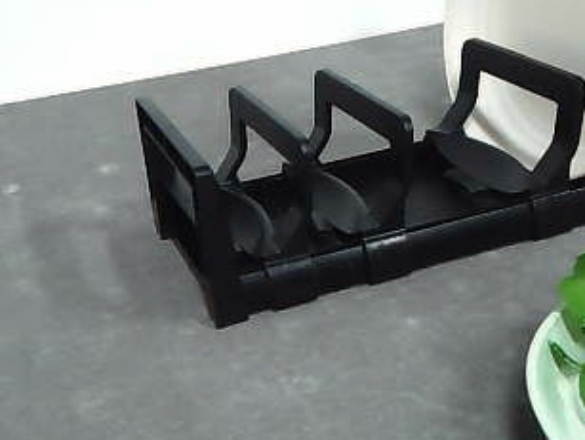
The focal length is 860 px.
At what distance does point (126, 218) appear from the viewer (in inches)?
20.32

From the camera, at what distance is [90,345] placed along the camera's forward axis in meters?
0.39

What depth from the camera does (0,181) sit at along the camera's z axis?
22.83 inches

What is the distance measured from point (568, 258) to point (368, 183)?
12.9cm

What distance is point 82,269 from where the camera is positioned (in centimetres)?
45.9

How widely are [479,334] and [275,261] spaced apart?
0.10 metres

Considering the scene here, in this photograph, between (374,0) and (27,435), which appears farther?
(374,0)

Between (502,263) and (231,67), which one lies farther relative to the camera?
(231,67)

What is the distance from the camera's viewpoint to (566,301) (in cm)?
34.0

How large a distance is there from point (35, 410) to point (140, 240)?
0.15 m

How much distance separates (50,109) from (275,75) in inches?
7.52

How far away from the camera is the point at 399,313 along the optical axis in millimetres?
401

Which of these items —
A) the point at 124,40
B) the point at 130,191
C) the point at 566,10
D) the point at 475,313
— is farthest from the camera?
the point at 124,40

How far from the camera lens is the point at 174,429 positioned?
334 mm

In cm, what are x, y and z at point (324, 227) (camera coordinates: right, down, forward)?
(1.7, 0.4, 45.6)

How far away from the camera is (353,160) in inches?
20.57

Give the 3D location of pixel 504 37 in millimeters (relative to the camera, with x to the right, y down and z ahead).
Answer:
(124, -106, 532)

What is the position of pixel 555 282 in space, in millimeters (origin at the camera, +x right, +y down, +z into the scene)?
(124, 30, 415)

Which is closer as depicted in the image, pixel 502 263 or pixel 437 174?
pixel 502 263

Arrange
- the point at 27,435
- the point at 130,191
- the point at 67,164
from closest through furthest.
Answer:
the point at 27,435, the point at 130,191, the point at 67,164

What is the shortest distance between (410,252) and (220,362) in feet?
0.38

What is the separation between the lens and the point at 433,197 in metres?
0.50

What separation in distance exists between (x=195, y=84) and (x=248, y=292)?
0.39 metres
